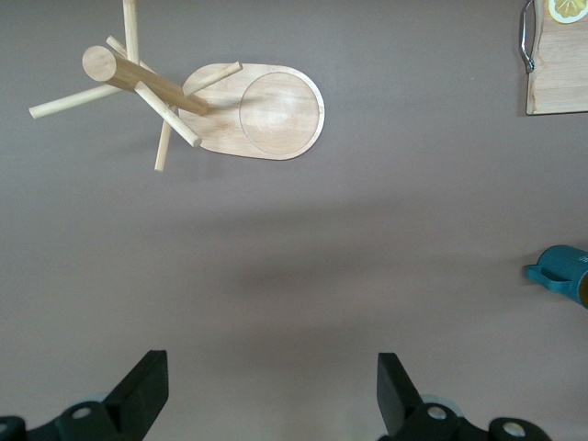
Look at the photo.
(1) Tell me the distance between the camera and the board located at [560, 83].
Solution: 52.0 cm
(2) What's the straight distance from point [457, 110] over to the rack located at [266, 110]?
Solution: 29.1 cm
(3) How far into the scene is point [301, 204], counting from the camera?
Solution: 57.4 cm
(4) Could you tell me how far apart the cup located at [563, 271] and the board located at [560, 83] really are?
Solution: 28.0 cm
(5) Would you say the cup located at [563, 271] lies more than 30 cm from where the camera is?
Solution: yep
